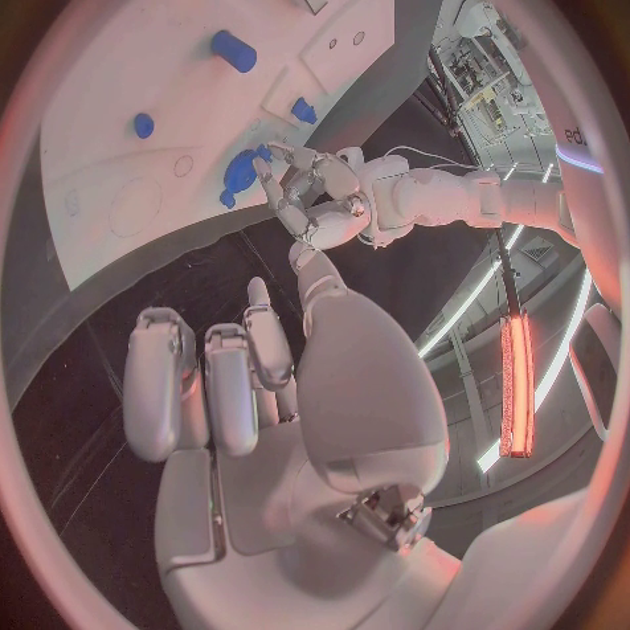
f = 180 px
Query: Let me check the distance from the gear located at column 240, row 174 to the spot at column 211, row 265.
Options: 27.7in | 15.9in | 9.1in
Result: 27.7in
Query: How far into the scene is the gear located at column 240, row 174, counting from the camera?
Options: 2.4in | 8.3in | 4.5in
Result: 8.3in
Query: How much extra distance from the camera does the spot at column 211, row 265 have compared with the spot at column 204, row 181?
Options: 6.5in | 45.2in | 23.7in | 12.4in
Result: 23.7in
